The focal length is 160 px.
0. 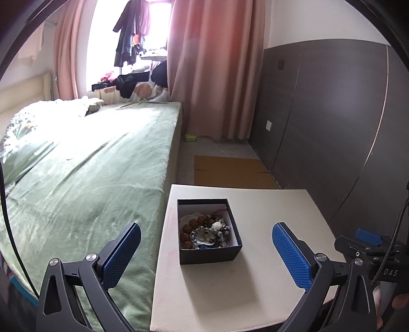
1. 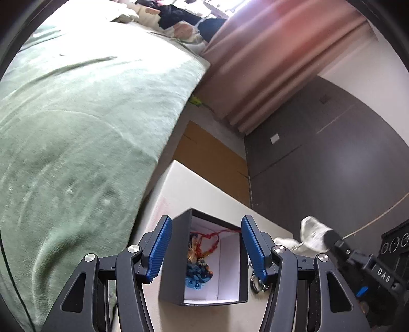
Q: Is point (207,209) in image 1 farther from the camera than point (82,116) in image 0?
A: no
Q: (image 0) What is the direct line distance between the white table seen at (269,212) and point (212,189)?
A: 163 millimetres
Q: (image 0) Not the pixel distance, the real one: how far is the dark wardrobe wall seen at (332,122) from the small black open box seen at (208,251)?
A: 867 millimetres
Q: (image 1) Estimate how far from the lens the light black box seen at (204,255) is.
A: 219 millimetres
